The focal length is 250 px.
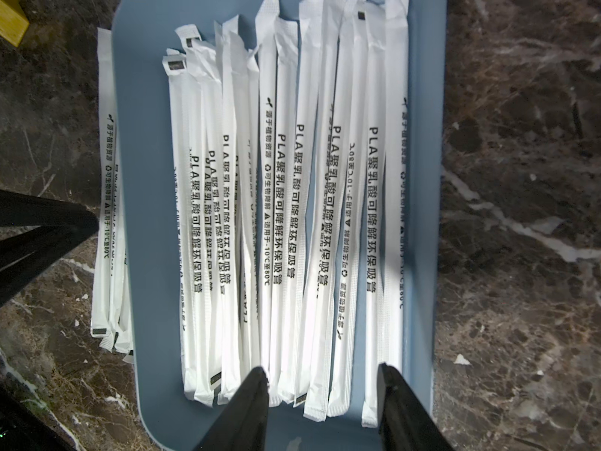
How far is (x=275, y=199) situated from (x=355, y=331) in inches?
3.70

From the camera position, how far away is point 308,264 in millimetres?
160

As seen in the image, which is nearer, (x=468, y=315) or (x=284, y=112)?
(x=468, y=315)

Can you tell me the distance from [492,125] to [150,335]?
0.25 meters

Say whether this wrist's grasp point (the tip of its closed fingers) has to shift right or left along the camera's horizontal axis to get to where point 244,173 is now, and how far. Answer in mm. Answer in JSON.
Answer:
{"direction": "left", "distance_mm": 45}

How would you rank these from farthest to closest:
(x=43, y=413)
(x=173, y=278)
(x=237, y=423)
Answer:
(x=43, y=413) → (x=173, y=278) → (x=237, y=423)

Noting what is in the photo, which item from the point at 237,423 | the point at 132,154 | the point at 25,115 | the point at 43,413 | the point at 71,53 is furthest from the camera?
the point at 43,413

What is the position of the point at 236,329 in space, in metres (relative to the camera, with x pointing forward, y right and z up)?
(0.182, -0.044, -0.068)

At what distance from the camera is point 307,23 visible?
0.15m

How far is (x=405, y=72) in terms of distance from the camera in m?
0.14

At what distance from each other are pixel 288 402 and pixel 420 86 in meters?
0.20

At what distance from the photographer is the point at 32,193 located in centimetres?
28.0

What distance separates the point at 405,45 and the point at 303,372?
0.19m

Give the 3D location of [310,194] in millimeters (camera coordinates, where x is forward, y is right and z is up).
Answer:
(163, 7, 18)

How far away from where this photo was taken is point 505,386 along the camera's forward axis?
5.23 inches

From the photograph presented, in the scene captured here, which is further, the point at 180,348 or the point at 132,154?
the point at 180,348

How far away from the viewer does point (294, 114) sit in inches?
6.49

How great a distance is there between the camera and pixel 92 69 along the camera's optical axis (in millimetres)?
237

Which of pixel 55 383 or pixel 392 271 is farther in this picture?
pixel 55 383

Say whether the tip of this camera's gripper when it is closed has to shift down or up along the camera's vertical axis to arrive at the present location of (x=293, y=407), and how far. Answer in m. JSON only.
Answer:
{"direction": "down", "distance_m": 0.066}

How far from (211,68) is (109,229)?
155mm

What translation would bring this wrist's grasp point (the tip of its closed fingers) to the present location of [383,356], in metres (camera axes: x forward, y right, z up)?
(0.056, 0.043, -0.022)

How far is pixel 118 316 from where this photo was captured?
9.14 inches

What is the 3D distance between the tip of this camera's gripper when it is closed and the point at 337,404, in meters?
0.09

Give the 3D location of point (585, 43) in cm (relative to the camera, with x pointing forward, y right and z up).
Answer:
(11.3, 13.8, 8.2)

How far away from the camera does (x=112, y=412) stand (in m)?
0.26

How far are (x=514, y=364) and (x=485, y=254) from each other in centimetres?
6.0
